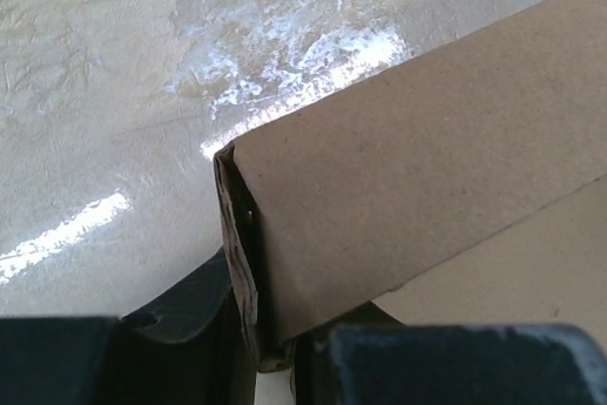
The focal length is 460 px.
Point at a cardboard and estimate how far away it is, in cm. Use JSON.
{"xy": [373, 184], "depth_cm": 8.8}
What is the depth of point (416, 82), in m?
0.10
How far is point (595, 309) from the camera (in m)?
0.20
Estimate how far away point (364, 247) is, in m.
0.08
